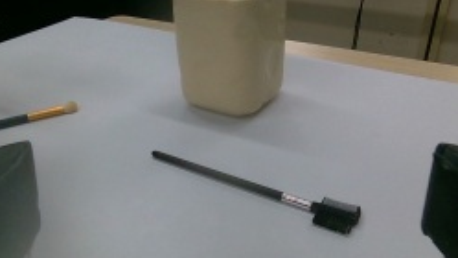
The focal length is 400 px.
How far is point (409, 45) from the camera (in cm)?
140.8
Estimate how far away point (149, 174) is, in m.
0.309
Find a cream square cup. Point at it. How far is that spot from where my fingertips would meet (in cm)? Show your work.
Where the fingertips would meet: at (224, 151), depth: about 11.2 cm
Cream square cup: at (229, 8), depth: about 31.4 cm
Forward = object depth - fingertip depth = 31.4 - 11.2 = 20.2 cm
Right of the fingertips: about 2.0 cm
Down from the fingertips: about -10.0 cm
Distance = sqrt(forward^2 + right^2 + down^2) = sqrt(20.2^2 + 2.0^2 + (-10.0)^2) = 22.6 cm
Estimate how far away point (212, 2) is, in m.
0.320
